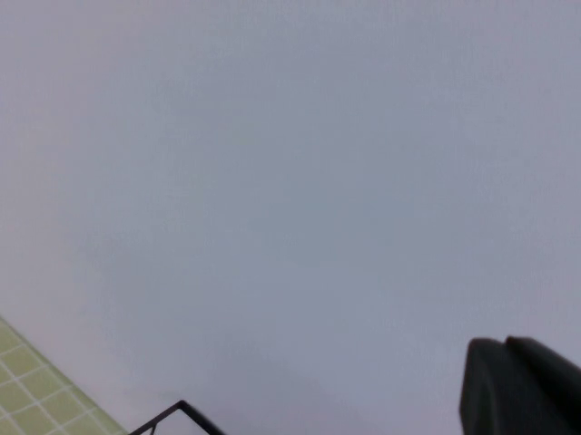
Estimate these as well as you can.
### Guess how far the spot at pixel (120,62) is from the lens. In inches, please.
19.9 in.

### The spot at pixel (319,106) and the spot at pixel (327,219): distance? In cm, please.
9.1 cm.

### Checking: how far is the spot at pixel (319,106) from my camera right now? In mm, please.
418 mm.

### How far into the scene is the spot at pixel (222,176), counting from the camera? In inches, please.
19.2 in.

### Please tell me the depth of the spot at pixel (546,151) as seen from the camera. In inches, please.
13.9 in.

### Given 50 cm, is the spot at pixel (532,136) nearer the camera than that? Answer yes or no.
Yes.

